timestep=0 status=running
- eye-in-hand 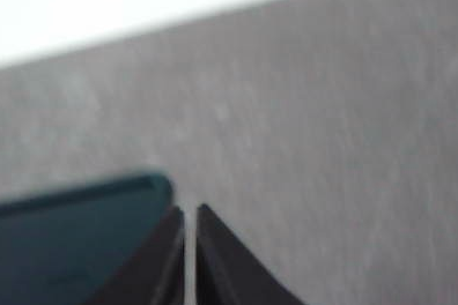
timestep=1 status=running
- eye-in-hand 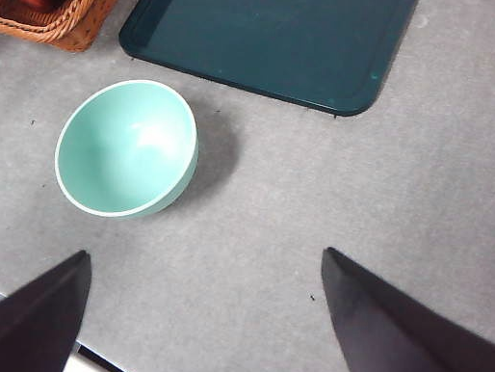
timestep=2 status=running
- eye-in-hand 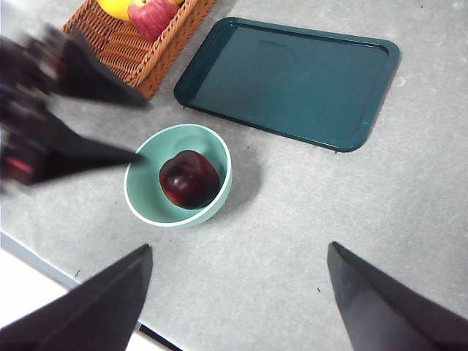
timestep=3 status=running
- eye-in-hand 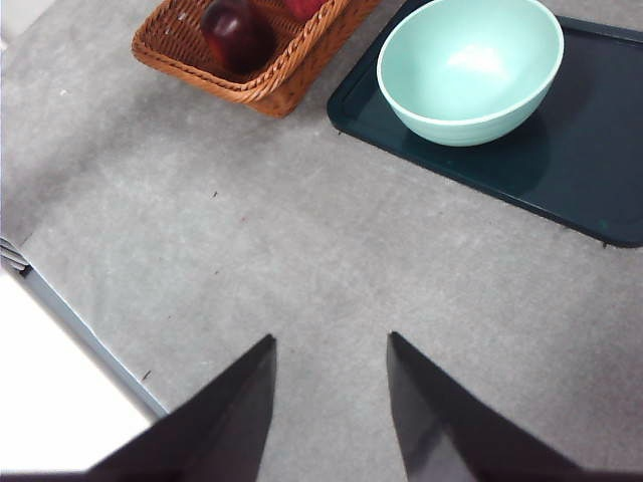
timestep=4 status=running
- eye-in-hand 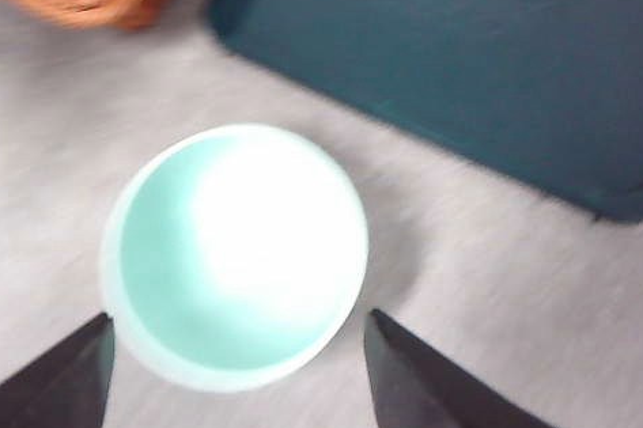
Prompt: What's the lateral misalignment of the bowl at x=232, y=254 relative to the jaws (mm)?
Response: 2 mm left.

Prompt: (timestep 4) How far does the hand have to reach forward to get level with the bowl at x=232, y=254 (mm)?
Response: Approx. 183 mm.

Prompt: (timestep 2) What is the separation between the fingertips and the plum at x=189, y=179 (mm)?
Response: Approx. 216 mm.

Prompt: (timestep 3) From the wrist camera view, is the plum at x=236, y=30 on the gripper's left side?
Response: Yes.

